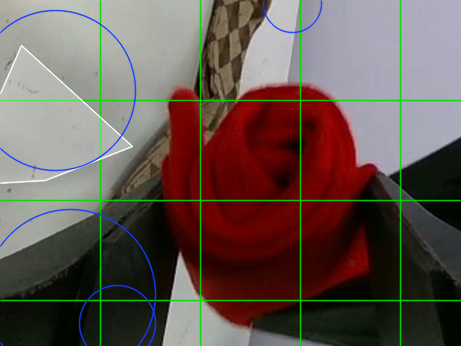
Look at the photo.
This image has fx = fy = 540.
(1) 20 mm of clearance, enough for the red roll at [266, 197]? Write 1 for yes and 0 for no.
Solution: 0
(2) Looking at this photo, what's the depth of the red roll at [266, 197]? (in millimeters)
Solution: 125
